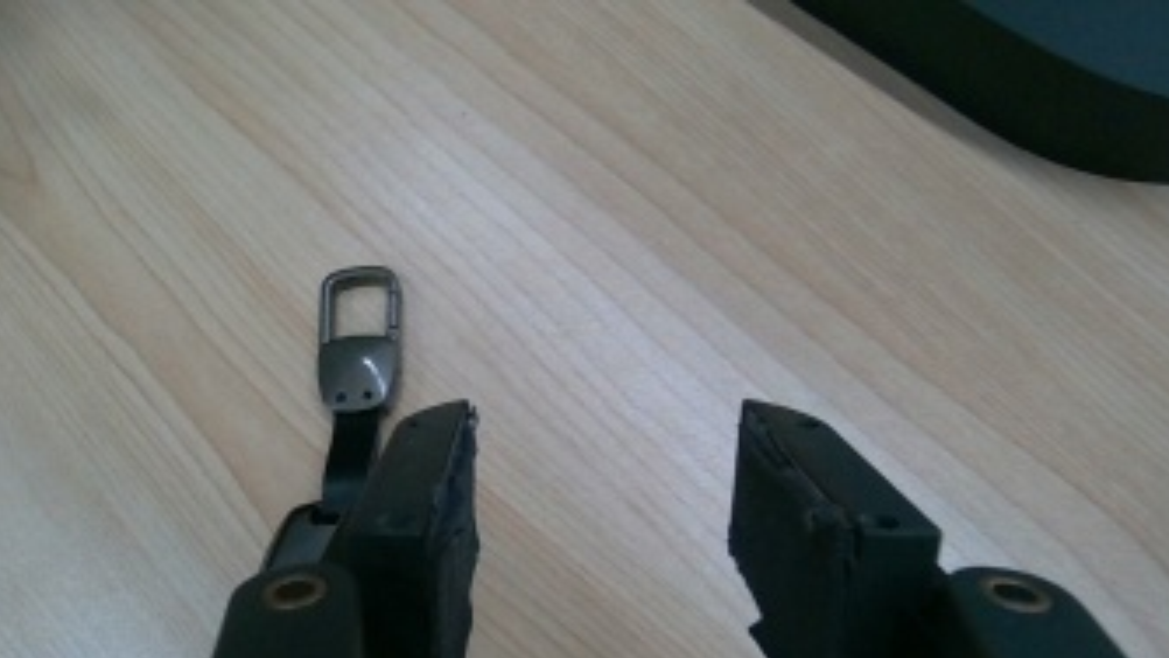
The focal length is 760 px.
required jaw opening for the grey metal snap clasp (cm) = 2.0
